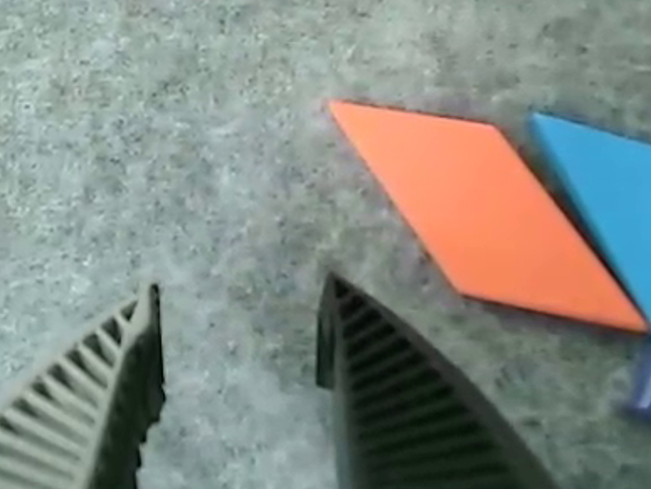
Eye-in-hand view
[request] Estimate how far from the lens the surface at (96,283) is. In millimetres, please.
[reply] Estimated at 163 mm.
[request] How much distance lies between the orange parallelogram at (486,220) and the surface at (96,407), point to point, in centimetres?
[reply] My estimate is 8.6 cm.
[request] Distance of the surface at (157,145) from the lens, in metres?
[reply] Roughly 0.166 m from the viewpoint.
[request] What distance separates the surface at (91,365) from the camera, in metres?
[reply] Approximately 0.103 m.
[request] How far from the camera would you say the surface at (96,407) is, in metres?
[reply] The depth is 0.095 m.
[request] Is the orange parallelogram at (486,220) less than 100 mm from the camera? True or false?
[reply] false
